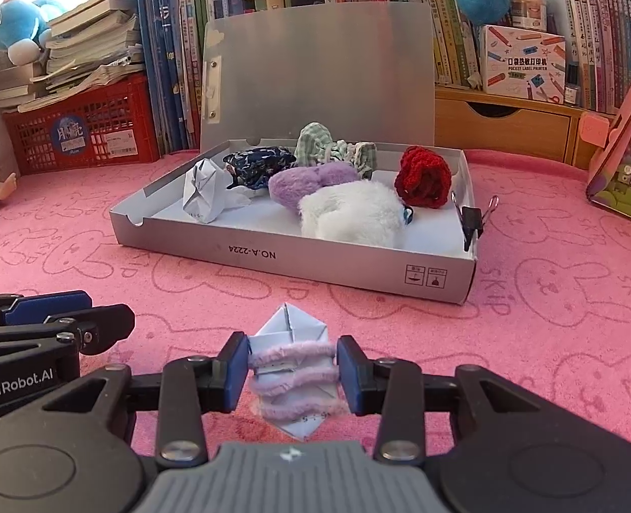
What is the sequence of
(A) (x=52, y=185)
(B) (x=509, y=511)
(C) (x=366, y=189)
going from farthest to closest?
1. (A) (x=52, y=185)
2. (C) (x=366, y=189)
3. (B) (x=509, y=511)

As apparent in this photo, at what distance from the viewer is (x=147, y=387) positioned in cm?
8.2

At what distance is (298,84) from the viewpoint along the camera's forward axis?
0.460 m

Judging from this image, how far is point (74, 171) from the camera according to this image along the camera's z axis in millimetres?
564

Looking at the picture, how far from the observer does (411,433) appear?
6.3cm

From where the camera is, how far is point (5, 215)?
1.392ft

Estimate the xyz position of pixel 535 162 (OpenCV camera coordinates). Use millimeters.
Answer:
(297, -123, 431)

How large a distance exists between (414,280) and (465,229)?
0.058 meters

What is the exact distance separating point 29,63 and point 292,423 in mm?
722

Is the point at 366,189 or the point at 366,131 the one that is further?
the point at 366,131

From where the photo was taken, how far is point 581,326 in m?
0.208

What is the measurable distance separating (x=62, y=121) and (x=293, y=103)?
436 millimetres

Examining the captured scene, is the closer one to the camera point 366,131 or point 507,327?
point 507,327

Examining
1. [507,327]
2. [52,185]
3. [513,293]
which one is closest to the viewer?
[507,327]

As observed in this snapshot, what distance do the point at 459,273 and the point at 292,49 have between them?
38.4 centimetres

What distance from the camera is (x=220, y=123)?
0.492 meters

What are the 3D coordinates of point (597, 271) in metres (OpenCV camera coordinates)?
(0.242, 0.014, 0.255)

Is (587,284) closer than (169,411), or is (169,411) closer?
(169,411)

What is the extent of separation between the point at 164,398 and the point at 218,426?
11.1 centimetres

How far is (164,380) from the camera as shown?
0.262ft

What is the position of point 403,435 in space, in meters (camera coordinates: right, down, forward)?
(0.017, 0.033, 0.063)

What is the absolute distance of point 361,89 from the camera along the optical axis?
1.451 ft

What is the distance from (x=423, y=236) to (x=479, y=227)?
0.202 ft
